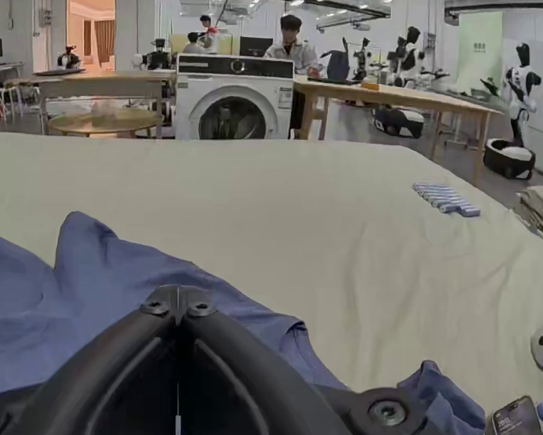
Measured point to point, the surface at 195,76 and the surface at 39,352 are 1363 mm apart.
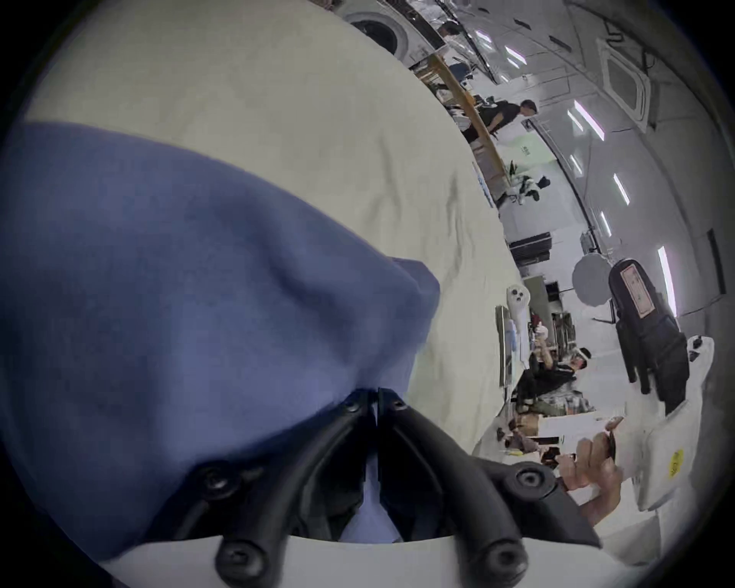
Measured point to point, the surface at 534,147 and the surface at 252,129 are 5936 mm apart.
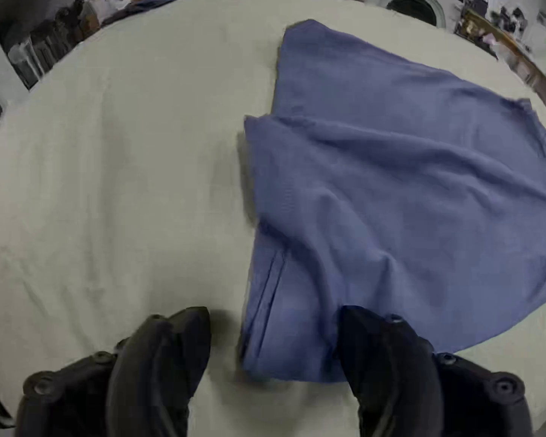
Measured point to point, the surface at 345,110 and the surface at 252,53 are 122 mm apart.
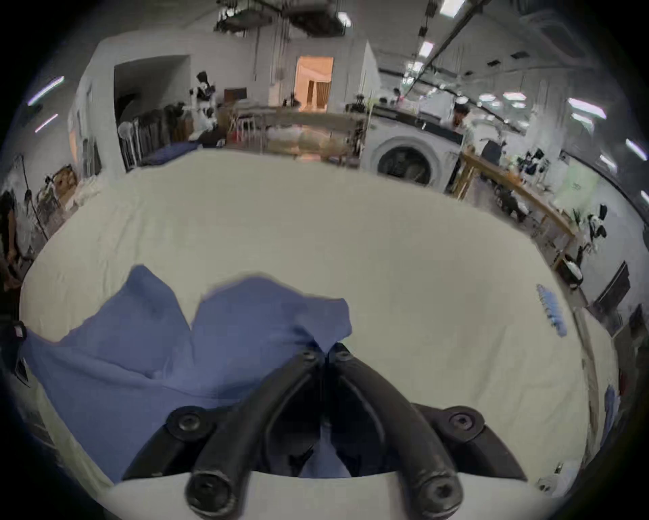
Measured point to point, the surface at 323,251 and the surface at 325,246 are 12 mm apart.
